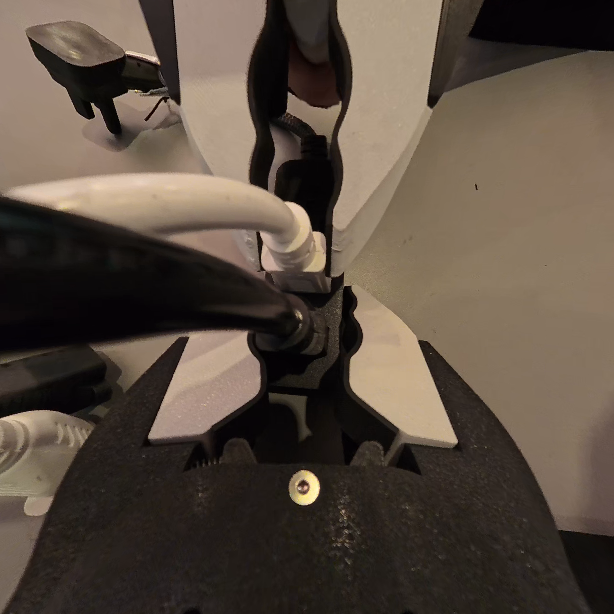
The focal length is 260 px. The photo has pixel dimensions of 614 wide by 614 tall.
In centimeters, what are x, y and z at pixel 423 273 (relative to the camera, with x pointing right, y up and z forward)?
(6.8, 2.0, 15.2)

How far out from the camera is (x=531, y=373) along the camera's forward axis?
0.139 m

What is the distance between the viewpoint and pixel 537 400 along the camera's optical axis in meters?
0.136

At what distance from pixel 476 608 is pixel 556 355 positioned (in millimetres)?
155

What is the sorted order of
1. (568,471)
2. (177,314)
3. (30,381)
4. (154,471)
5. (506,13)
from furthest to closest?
(506,13), (568,471), (30,381), (154,471), (177,314)

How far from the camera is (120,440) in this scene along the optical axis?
0.060m

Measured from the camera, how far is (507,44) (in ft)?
0.631

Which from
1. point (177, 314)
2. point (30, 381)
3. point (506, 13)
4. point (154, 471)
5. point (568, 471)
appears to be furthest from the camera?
point (506, 13)

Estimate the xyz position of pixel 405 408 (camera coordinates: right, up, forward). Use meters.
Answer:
(0.026, -0.027, 0.069)

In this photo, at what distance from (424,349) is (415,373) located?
0.013 m

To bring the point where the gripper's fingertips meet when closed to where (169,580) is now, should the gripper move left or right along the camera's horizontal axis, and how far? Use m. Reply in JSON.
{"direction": "left", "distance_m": 0.020}

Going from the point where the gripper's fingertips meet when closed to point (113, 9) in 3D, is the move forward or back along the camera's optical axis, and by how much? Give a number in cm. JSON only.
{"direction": "forward", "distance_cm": 5.1}

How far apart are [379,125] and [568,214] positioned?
0.553 ft

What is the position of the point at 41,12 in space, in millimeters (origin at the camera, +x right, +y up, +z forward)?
(-198, 220, 192)

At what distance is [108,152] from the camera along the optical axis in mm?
167

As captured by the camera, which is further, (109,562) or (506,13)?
(506,13)

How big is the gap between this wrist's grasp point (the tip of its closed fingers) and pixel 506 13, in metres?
0.246

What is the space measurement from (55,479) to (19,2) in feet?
1.094

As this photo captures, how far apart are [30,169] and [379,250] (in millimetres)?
225

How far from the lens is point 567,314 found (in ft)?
0.482

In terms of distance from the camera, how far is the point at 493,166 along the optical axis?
6.63 inches

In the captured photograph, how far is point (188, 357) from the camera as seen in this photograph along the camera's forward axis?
84 millimetres

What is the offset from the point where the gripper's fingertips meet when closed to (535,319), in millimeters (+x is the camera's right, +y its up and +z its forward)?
(130, -15, 2)

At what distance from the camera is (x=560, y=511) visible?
12.4 centimetres

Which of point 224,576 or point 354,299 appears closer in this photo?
point 224,576

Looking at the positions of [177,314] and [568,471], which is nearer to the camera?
[177,314]

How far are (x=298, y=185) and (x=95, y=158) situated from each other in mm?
139
